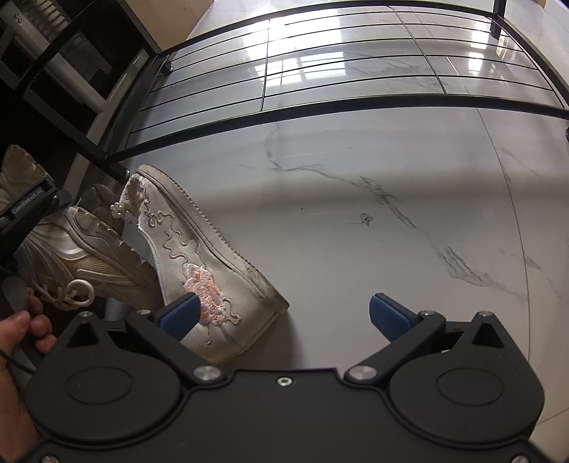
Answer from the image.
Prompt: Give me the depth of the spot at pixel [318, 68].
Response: 36.1 centimeters.

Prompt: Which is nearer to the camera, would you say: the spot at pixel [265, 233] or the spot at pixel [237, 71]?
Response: The spot at pixel [265, 233].

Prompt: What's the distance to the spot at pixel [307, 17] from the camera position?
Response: 43.7 centimeters.

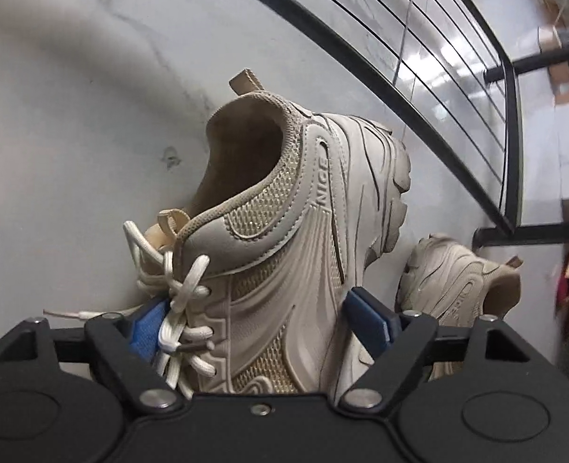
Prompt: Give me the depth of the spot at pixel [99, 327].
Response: 8.1 centimeters.

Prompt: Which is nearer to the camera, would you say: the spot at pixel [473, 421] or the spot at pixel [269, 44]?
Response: The spot at pixel [473, 421].

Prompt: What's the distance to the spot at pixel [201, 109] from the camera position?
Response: 21.4 centimeters.

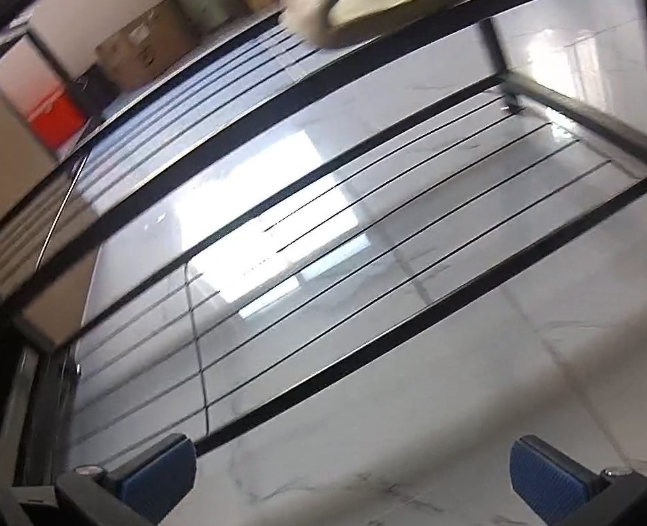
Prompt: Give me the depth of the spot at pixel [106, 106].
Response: 254.0 centimeters.

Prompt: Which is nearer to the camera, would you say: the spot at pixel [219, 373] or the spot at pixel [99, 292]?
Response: The spot at pixel [219, 373].

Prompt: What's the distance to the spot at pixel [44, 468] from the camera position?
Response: 49.4 centimeters.

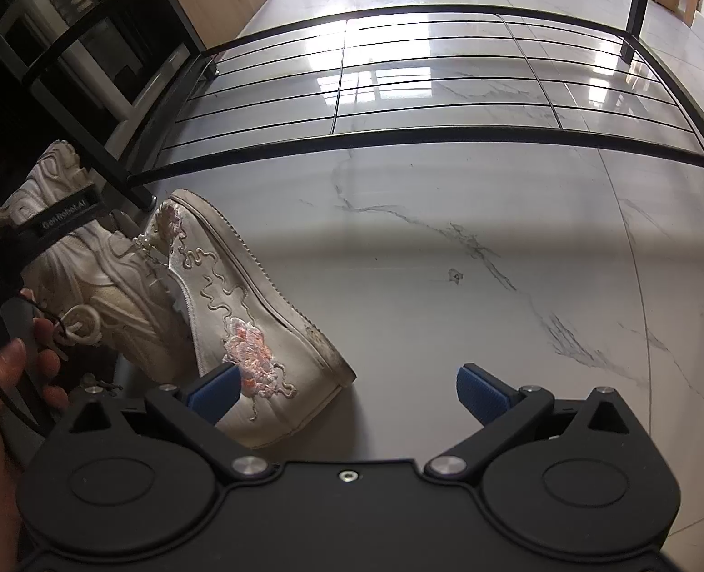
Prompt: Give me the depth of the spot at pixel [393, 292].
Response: 27.6 centimeters.

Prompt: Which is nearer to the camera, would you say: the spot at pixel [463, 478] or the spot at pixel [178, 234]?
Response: The spot at pixel [463, 478].

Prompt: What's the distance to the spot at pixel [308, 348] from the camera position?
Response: 22.2 centimeters.

